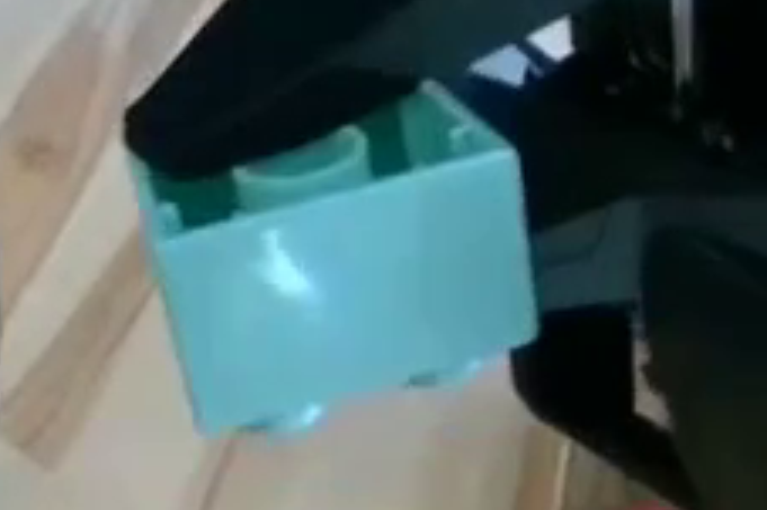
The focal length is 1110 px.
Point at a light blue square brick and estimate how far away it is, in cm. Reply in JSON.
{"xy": [339, 258], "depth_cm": 9.4}
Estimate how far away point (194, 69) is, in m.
0.114
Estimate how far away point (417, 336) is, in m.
0.098
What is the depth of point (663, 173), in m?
0.140
